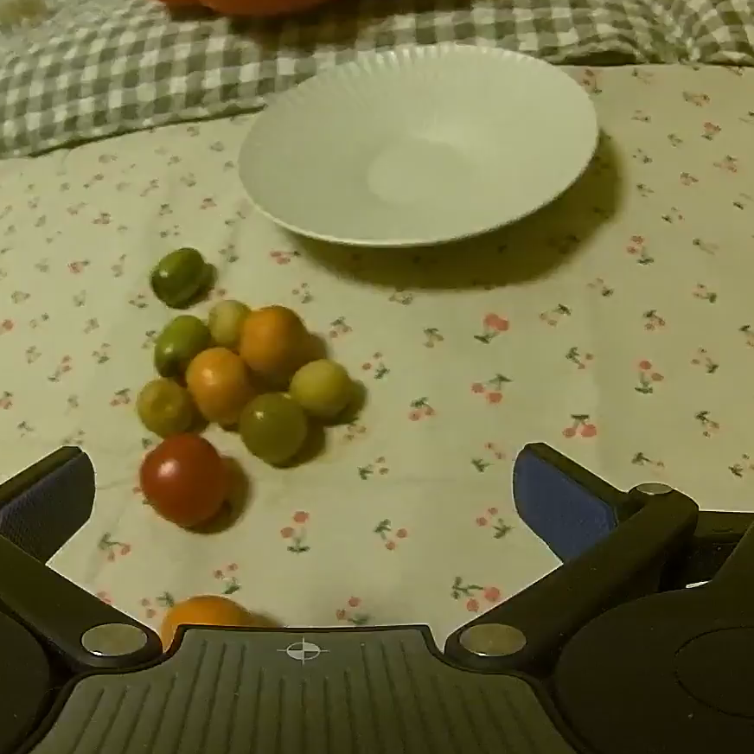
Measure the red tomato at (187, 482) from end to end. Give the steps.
Real size ≈ 3.7 cm
Endpoints: (158, 444), (212, 515)
Size in the image = √((212 − 158)² + (515 − 444)²) = 89 px
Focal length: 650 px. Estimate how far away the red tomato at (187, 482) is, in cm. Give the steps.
Distance from the camera = focal length × real size / size in the image = 650 × 3.7 / 89 = 27.0 cm
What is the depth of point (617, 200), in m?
0.333
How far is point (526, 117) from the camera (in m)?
0.373
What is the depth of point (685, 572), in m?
0.075
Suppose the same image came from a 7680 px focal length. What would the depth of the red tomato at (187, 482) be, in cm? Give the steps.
Distance from the camera = focal length × real size / size in the image = 7680 × 3.7 / 89 = 319.3 cm
